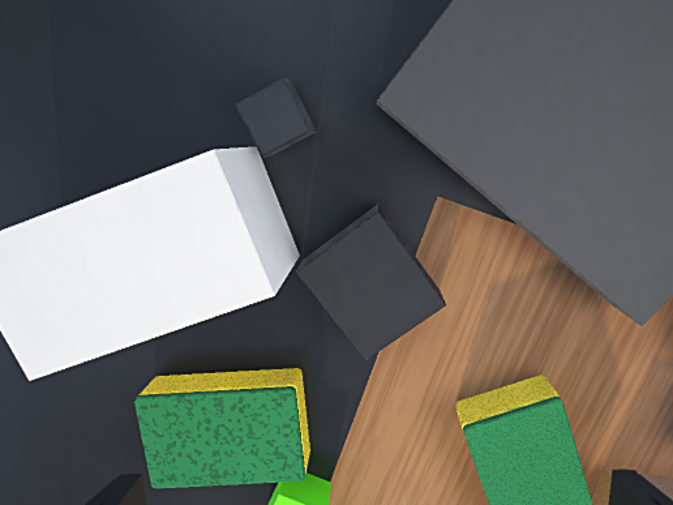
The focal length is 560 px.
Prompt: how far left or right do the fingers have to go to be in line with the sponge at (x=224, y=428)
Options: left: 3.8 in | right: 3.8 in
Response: left: 3.8 in

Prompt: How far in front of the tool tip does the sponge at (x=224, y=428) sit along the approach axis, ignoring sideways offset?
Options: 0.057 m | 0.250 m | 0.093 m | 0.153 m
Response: 0.250 m

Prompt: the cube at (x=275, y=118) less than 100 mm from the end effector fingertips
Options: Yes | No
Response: No

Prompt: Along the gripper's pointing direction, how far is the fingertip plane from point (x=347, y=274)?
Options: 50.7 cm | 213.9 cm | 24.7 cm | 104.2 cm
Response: 24.7 cm

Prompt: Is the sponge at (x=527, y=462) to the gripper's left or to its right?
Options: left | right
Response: right

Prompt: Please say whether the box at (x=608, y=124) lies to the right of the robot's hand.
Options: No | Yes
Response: Yes

